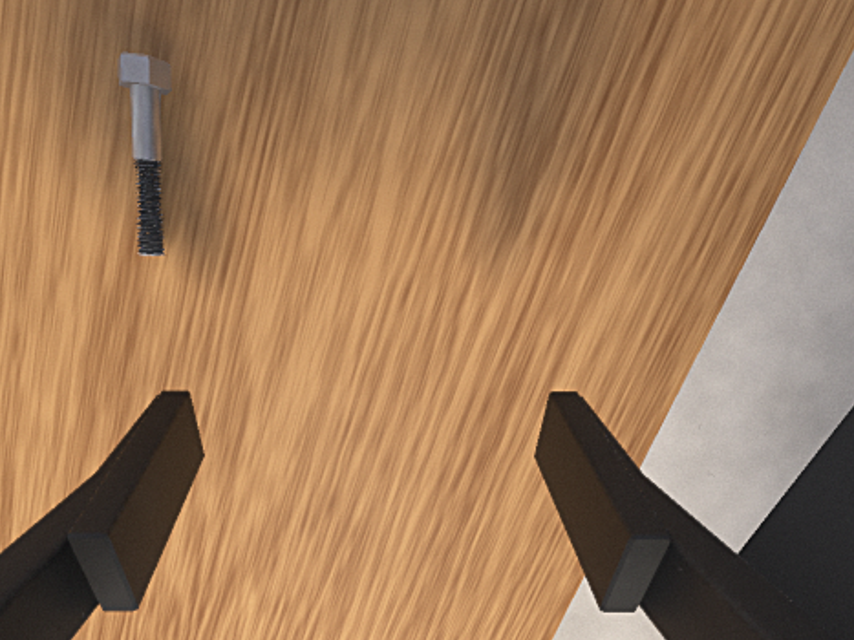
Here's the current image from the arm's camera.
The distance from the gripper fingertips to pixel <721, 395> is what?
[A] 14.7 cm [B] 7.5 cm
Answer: [A]
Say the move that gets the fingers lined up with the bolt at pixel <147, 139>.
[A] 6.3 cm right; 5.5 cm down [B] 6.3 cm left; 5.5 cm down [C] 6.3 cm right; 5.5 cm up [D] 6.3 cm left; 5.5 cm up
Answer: [D]
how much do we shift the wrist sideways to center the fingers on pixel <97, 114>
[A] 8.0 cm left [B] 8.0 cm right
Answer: [A]
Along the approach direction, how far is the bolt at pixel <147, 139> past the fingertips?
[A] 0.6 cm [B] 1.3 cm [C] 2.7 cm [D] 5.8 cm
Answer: [D]
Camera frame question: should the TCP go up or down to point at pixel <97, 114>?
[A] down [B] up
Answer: [B]
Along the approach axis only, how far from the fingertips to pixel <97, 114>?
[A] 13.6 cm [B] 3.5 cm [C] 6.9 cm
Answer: [C]
